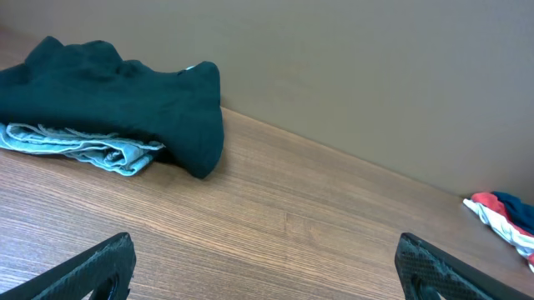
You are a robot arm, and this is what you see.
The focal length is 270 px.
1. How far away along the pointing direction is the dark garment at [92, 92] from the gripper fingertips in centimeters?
about 26.2 centimeters
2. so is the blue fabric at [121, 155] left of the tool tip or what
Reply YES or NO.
YES
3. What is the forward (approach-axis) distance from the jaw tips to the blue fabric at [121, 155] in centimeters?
about 22.5 centimeters
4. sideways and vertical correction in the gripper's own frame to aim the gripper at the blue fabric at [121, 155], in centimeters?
left: 18.1 centimeters, then down: 8.0 centimeters
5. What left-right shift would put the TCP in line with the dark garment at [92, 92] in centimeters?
left: 22.0 centimeters
